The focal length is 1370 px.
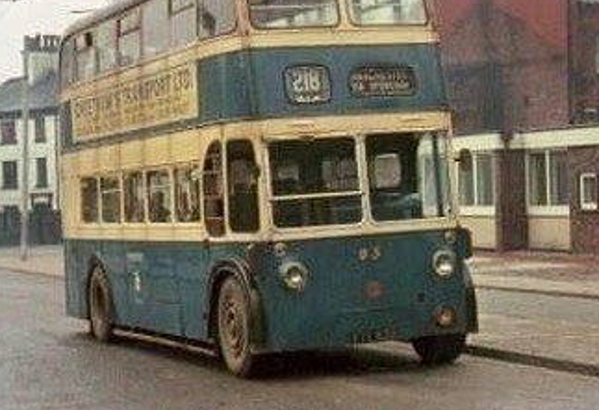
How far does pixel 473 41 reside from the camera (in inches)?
2146

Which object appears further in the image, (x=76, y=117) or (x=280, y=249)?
(x=76, y=117)

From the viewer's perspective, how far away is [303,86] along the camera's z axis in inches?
536

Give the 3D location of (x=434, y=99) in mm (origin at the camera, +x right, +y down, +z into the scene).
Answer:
(1380, -1079, 14006)

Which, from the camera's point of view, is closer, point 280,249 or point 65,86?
point 280,249

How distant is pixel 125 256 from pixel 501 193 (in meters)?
25.6

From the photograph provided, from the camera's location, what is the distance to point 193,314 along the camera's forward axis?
15045mm

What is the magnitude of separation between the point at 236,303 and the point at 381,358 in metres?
2.43

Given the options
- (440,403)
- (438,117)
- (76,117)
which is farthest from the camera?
(76,117)

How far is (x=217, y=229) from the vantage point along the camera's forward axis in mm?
14052

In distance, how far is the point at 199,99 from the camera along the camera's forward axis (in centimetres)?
1436

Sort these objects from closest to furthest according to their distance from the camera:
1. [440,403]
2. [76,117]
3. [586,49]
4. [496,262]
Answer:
[440,403] < [76,117] < [496,262] < [586,49]

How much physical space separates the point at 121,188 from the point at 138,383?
3.93 m

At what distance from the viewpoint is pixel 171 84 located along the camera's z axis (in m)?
15.1

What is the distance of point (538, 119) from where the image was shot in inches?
2043

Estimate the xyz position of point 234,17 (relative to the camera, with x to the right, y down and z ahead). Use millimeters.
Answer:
(-650, -1875, 13692)

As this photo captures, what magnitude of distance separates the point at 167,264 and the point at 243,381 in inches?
96.6

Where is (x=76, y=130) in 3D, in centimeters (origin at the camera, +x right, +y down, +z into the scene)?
(-311, -104, 1908)

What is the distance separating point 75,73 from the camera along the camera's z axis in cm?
1908

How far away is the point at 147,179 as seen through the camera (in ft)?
53.3

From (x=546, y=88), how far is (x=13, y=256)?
82.7 feet

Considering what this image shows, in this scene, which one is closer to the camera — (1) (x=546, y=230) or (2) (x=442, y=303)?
(2) (x=442, y=303)

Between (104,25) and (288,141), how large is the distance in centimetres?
507
